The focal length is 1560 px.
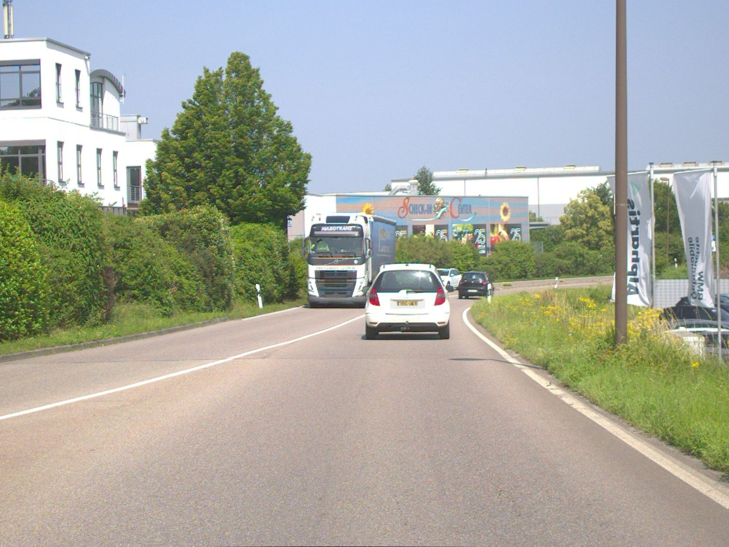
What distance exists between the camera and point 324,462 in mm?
11566

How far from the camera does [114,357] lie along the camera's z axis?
26849mm

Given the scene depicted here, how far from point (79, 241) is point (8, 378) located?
12.9m

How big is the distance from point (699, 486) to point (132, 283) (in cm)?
3382

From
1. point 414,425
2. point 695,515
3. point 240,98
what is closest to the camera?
point 695,515

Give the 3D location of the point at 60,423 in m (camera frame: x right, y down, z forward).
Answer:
(-2.85, 1.40, 14.60)

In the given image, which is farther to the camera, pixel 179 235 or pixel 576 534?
pixel 179 235

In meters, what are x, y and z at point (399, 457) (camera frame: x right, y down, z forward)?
(0.27, 1.40, 11.95)

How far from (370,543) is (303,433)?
544cm

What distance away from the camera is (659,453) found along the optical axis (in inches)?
485

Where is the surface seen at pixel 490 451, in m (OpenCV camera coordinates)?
(1.00, 1.40, 12.33)

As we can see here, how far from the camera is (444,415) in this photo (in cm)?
1549

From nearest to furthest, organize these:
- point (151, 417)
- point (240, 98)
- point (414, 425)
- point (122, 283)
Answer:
1. point (414, 425)
2. point (151, 417)
3. point (122, 283)
4. point (240, 98)

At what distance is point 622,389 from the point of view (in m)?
16.2

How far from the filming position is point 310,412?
51.7 ft

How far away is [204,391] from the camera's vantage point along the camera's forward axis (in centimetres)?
1865

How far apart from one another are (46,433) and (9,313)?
52.1ft

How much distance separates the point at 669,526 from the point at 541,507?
88 centimetres

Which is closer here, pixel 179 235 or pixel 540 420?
pixel 540 420

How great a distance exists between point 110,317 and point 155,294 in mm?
6983

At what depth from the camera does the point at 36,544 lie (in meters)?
8.14

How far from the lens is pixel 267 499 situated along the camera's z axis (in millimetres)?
9745

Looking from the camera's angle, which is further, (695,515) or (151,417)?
(151,417)
